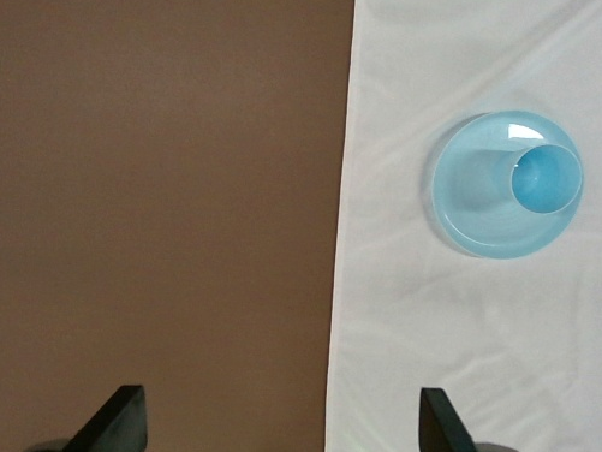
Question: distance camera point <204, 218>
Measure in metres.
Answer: 0.620

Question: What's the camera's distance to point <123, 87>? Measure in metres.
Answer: 0.597

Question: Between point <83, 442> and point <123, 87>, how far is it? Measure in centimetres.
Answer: 56.0

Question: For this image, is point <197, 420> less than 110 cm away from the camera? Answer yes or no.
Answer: yes

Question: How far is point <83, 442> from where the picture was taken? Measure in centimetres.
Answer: 11.6

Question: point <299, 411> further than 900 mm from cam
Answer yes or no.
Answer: no

